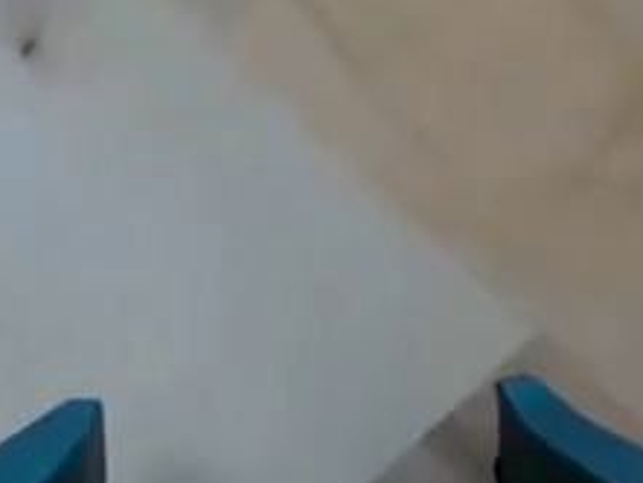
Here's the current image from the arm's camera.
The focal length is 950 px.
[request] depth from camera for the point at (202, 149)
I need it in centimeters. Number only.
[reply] 11.5
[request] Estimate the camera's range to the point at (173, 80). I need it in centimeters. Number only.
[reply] 12.0
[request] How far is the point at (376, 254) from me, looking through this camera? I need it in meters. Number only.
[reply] 0.107
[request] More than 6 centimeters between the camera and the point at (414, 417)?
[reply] Yes
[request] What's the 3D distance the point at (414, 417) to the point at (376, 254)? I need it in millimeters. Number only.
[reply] 19
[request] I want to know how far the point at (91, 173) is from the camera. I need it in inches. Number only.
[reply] 4.6
